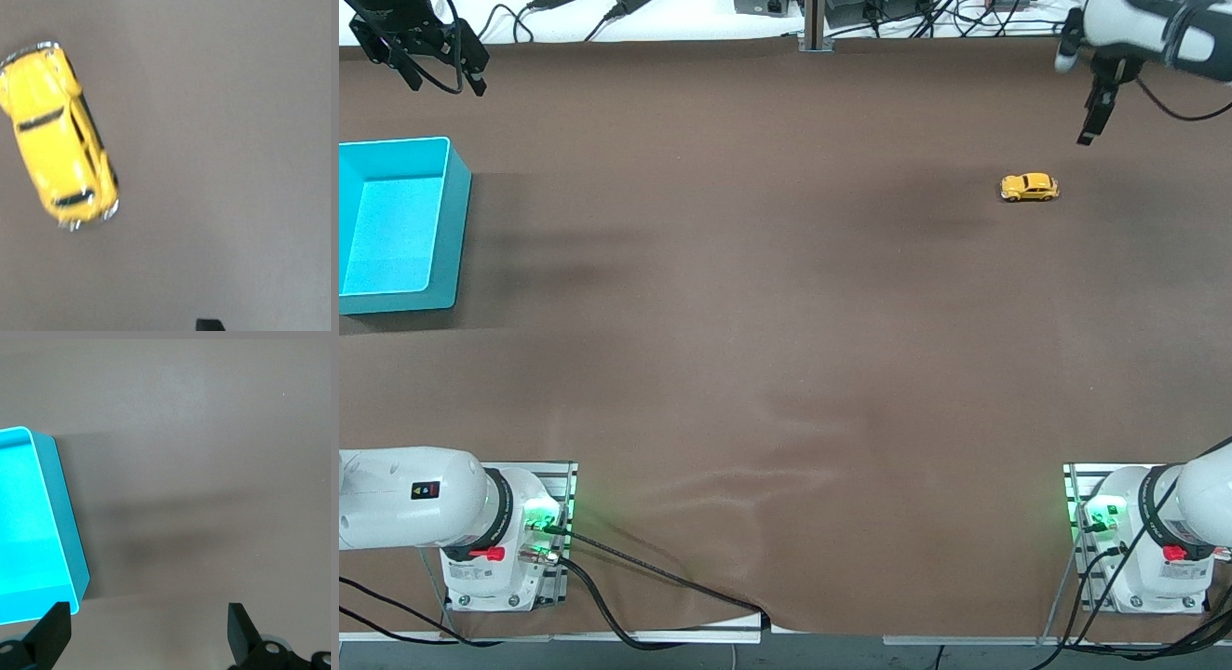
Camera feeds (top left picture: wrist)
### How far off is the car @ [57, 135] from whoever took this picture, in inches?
~10.4 in

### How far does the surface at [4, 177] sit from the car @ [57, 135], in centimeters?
~6.4 cm

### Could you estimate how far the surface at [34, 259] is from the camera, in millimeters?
~317 mm

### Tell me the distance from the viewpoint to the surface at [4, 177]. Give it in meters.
~0.304 m

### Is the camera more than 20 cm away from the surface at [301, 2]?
yes

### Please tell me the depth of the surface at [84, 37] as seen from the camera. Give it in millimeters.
~285 mm

